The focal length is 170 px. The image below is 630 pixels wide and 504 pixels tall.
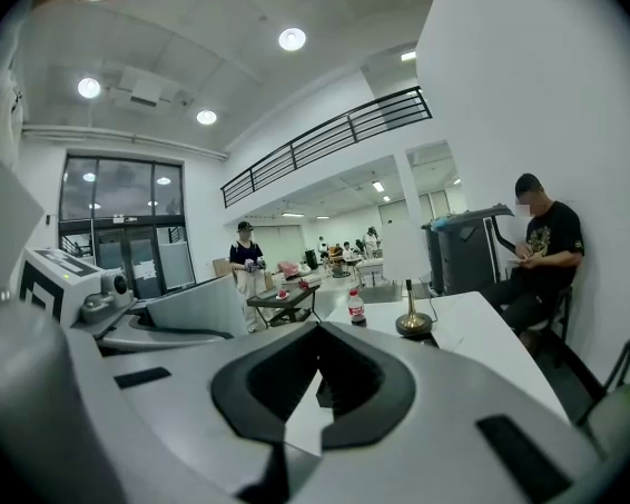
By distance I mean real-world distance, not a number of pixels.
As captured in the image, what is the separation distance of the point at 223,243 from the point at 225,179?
2201mm

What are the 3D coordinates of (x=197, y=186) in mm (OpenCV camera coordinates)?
(-3685, -2034, 4436)

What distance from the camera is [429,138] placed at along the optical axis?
2.140 metres

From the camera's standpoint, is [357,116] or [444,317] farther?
[357,116]

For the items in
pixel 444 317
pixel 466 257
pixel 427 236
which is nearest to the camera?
pixel 444 317

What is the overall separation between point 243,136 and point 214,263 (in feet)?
13.021

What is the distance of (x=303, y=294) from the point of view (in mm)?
1649

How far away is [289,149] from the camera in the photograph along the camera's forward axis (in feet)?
11.975

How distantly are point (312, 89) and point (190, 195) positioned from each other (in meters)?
4.485

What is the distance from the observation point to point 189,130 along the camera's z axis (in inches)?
149.59

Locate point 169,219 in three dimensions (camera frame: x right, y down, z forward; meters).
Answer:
(-4.246, -0.912, 3.976)

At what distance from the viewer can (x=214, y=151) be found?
458.8 cm

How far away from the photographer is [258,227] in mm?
6285

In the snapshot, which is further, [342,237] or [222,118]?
[342,237]

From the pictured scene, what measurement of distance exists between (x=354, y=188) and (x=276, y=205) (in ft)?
7.173

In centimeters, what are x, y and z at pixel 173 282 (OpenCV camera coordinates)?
(-400.2, 87.8, 391.3)

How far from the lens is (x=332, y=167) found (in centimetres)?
312.5

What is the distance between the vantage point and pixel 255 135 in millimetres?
4208

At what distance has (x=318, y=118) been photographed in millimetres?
3217

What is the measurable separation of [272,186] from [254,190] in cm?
79.2

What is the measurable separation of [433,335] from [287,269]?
6585 mm

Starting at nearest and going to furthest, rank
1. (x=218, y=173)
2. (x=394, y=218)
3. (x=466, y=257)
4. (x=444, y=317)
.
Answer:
(x=444, y=317), (x=466, y=257), (x=218, y=173), (x=394, y=218)

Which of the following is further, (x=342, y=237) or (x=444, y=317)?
(x=342, y=237)
